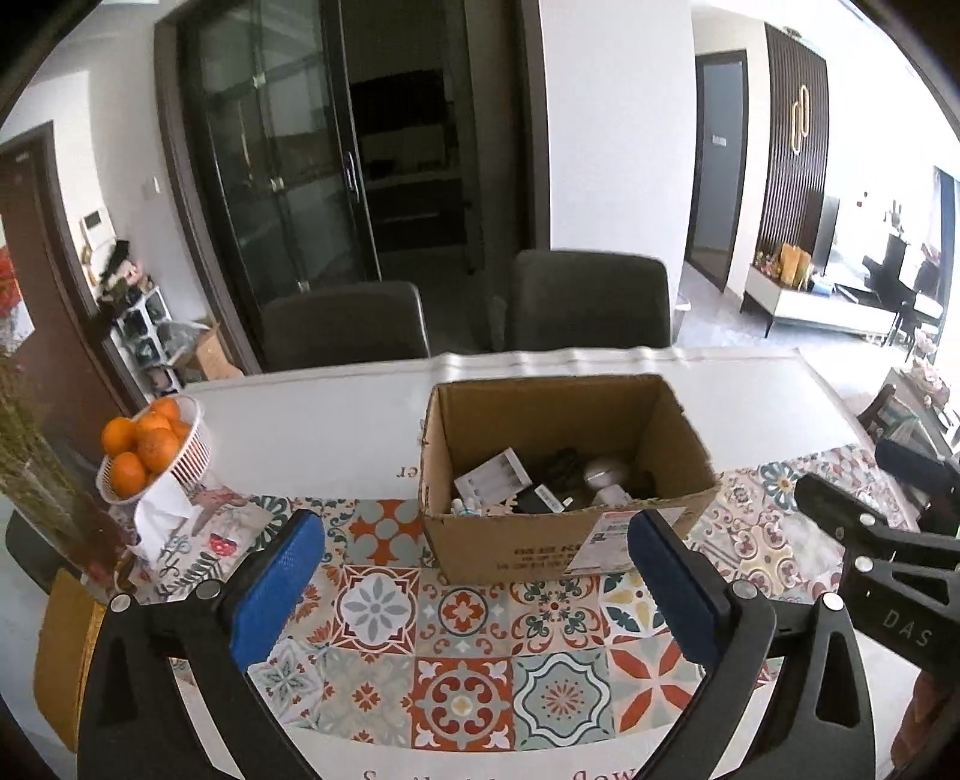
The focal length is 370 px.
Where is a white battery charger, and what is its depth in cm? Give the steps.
Location: (492, 476)
Edges: (463, 501), (523, 466)
Apparent size = √((523 − 463)² + (501 − 466)²) = 69 px
Physical size ≈ 7.5 cm
Depth = focal length × physical size ÷ apparent size = 370 × 7.5 ÷ 69 = 40.2 cm
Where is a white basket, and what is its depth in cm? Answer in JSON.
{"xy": [184, 458], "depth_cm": 43.2}
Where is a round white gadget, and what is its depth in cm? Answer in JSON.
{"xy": [606, 473], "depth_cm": 40.0}
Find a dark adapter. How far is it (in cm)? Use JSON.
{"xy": [543, 498], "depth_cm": 38.5}
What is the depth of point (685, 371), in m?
0.589
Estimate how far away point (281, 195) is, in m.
1.218
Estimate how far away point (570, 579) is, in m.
0.350
